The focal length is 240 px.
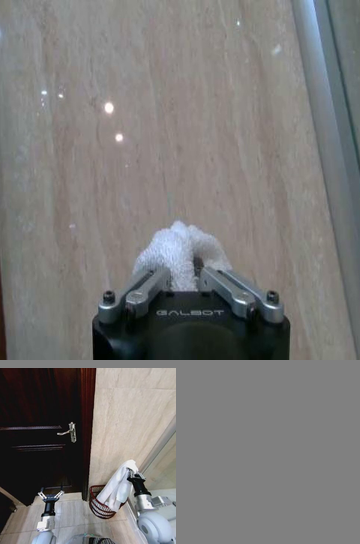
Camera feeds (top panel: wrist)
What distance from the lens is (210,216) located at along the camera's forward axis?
1.188 ft

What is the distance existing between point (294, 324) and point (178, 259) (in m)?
0.276

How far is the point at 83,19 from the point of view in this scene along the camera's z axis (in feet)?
1.221

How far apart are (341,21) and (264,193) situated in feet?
0.752

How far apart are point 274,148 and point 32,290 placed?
385 millimetres

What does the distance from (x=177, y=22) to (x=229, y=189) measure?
215 mm

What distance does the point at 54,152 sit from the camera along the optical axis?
1.128ft

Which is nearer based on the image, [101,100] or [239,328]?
[239,328]

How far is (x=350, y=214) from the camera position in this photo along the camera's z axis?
0.364 m

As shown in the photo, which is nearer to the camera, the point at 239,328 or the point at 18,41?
the point at 239,328

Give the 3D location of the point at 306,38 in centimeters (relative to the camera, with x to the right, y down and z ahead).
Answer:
(20.6, -17.3, 40.7)

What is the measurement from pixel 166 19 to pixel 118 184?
0.694 feet

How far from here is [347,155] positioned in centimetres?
36.8

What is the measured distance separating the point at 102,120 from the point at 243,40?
9.69 inches

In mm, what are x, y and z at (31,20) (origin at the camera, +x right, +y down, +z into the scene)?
(-227, -182, 361)

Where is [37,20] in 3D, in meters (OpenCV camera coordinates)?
(-0.217, -0.182, 0.363)

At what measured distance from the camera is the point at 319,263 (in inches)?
14.82

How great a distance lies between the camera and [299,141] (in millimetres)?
395

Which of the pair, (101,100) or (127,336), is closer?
(127,336)

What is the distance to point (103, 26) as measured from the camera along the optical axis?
0.375 meters

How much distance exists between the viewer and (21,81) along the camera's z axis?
34.9 cm
